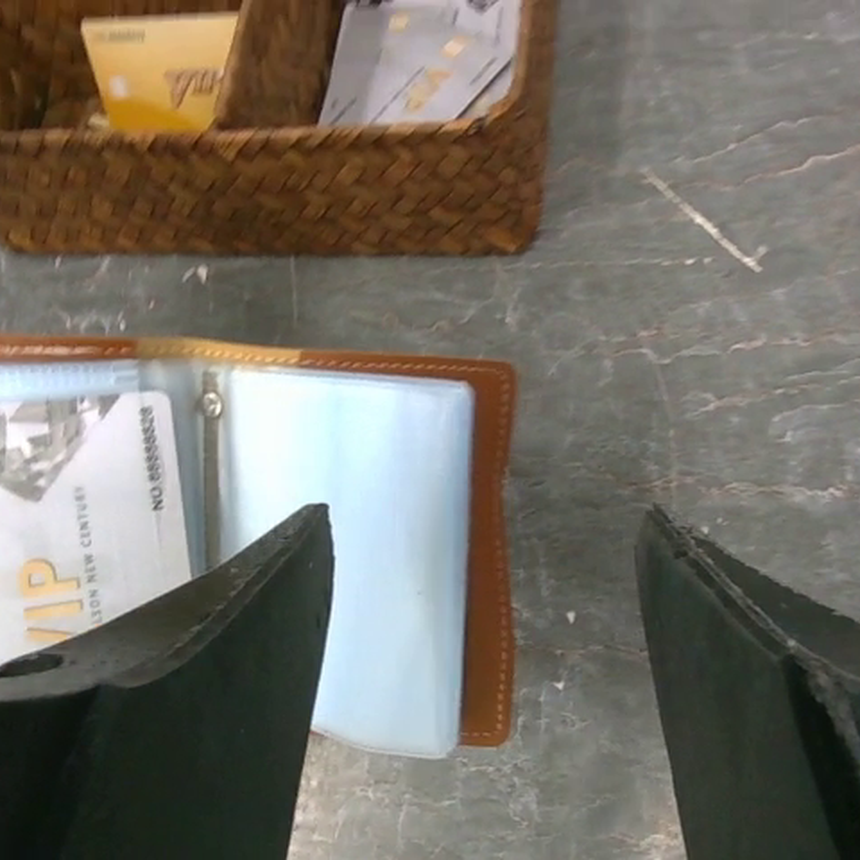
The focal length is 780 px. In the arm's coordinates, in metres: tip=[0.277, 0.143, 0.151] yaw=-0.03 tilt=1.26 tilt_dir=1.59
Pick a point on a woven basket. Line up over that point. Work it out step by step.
Woven basket: pixel (260, 187)
Where the gripper would land: (507, 559)
Gap right in the image ≈ -0.100 m
Gap up in the image ≈ 0.154 m
Image right, in the arm's axes = (cos(yaw), sin(yaw)) = (cos(-0.03), sin(-0.03)) = (1.000, -0.030)
Image up, in the arm's axes = (-sin(yaw), cos(yaw)) = (0.030, 1.000)
Move = gap right × image right + gap up × image up = -0.100 × (1.000, -0.030) + 0.154 × (0.030, 1.000) = (-0.095, 0.157) m
Goal = tip + move = (0.277, 0.143) + (-0.095, 0.157) = (0.182, 0.300) m
Length of the move = √((-0.095)² + 0.157²) = 0.184 m
Lined up already (within 0.02 m)? 0.184 ≥ 0.02, so no
